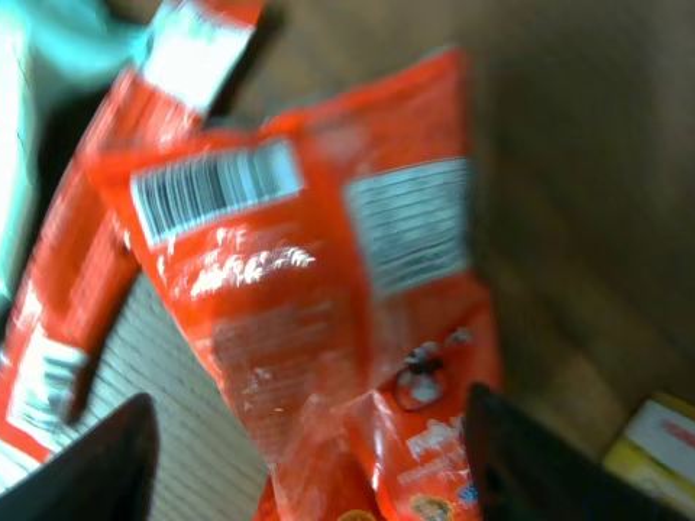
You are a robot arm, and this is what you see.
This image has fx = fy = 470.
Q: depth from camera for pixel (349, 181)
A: 11.9 centimeters
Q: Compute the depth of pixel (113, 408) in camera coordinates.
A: 15.0 centimeters
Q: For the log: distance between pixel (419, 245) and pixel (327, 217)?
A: 2.6 centimeters
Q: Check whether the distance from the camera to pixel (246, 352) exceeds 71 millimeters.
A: yes
